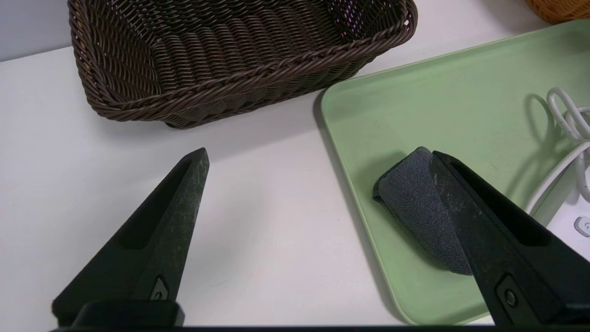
Distance of the surface at 501,263 from the lens? Round it.
8 cm
hey which is further back, the white power strip near 571,226 or the green tray near 460,92
The green tray
Please identify which of the grey rolled towel near 415,198 and the surface at 368,20 is nearest the camera.
The grey rolled towel near 415,198
Distance, the grey rolled towel near 415,198 to the white power strip near 571,226? Round it.
15 cm
Check if the surface at 227,189 is closer to camera than the surface at 485,51. Write 1 for yes and 0 for no.
1
Which is nearer in depth, the surface at 23,276 or the surface at 454,77?
The surface at 23,276
How far off is the surface at 485,51 from the green tray near 460,92? Round it.
8 cm
